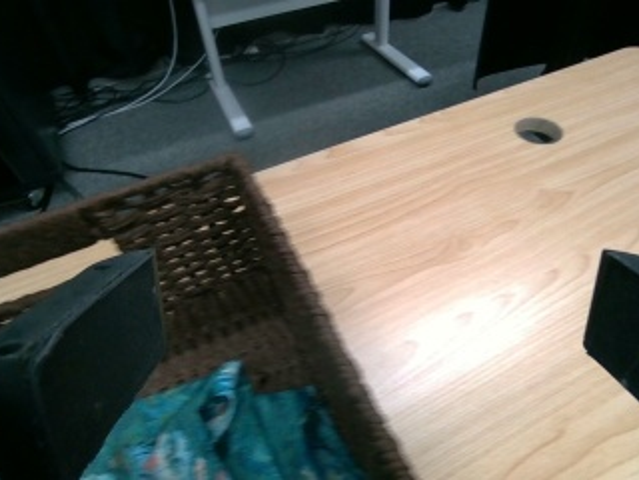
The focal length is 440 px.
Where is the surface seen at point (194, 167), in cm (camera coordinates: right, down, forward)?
(-7.5, -4.4, 26.3)

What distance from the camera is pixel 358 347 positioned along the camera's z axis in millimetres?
312

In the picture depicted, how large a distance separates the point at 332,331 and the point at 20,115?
1319 millimetres

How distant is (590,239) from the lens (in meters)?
0.36

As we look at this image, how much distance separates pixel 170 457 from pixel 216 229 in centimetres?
14.1

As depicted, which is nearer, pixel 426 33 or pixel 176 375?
pixel 176 375

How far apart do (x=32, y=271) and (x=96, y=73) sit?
5.601 ft

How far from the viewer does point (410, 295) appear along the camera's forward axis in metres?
0.34

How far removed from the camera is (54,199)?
4.520ft

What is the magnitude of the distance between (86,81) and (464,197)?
185.3 cm

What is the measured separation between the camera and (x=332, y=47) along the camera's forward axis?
1.95 metres

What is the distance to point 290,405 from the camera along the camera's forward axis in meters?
0.26

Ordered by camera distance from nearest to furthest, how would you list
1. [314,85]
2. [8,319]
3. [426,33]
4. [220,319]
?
[8,319] → [220,319] → [314,85] → [426,33]

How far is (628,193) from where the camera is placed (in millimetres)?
391

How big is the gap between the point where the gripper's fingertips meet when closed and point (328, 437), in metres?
0.17

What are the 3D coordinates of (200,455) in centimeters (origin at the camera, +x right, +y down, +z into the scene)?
(-6.6, 12.0, 24.3)

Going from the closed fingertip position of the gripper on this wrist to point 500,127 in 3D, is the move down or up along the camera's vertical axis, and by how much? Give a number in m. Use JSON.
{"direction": "up", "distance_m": 0.132}

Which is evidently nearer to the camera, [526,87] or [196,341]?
[196,341]

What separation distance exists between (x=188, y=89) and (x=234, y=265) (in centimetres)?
165.5

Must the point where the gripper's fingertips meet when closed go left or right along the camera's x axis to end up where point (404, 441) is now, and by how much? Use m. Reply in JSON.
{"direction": "right", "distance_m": 0.040}

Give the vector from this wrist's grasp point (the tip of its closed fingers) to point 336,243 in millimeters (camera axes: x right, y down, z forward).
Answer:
(3, -5, 265)

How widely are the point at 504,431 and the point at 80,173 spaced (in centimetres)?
154.1

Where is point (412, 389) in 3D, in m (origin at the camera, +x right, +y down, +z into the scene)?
(0.062, 0.100, 0.288)

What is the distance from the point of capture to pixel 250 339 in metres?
0.31

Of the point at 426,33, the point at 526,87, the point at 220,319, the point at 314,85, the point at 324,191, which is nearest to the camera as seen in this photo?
the point at 220,319

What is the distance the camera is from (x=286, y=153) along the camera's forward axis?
57.25 inches
